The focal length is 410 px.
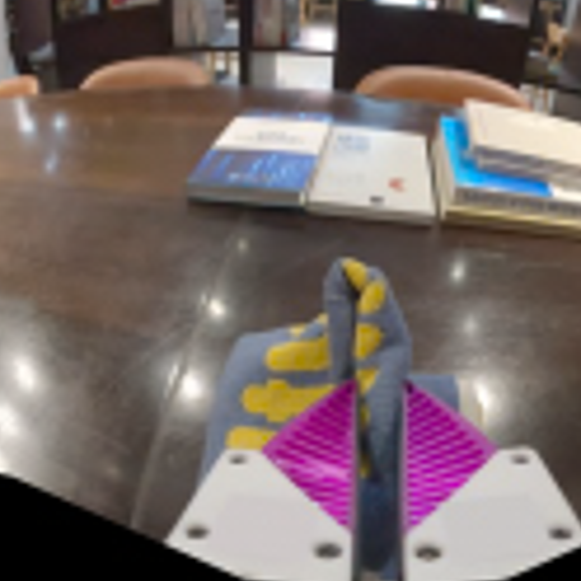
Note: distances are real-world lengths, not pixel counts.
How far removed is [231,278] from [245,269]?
0.061 feet

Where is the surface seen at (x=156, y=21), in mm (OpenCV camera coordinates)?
(-640, -1093, 1412)

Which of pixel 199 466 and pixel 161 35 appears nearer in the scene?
pixel 199 466

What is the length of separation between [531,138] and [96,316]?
0.563 meters

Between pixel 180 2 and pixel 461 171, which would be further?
pixel 180 2

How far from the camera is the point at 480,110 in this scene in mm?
499

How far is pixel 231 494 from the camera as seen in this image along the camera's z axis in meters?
0.091

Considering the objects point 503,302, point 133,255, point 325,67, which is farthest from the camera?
point 325,67

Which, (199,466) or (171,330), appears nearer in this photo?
(199,466)

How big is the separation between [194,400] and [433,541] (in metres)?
0.275

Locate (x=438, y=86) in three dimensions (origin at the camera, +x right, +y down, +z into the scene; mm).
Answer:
(300, -425, 743)

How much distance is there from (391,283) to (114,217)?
34.8 cm

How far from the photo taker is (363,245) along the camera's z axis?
438 millimetres

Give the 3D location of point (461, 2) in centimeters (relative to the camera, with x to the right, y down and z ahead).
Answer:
(58.0, -103.5, 111.7)

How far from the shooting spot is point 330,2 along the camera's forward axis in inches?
164.61

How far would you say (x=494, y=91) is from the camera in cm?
73.2

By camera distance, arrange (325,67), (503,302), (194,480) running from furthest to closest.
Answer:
(325,67) > (503,302) > (194,480)

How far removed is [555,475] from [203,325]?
1.064 feet

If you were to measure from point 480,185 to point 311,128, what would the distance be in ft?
0.863

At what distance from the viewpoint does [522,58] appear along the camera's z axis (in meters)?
1.175

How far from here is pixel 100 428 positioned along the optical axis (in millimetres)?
300

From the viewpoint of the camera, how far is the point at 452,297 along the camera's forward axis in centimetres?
38.0

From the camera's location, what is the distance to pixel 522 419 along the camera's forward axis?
28.5cm
